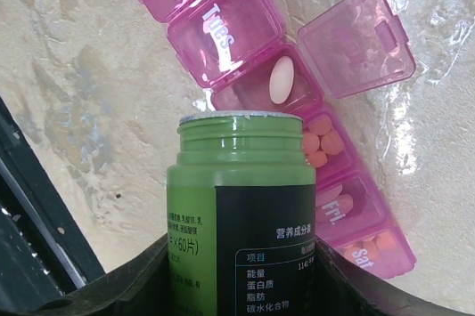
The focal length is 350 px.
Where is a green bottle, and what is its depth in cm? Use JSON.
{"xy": [239, 245], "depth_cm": 9.4}
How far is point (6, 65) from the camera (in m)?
0.174
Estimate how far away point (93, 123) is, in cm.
18.0
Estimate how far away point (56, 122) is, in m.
0.184
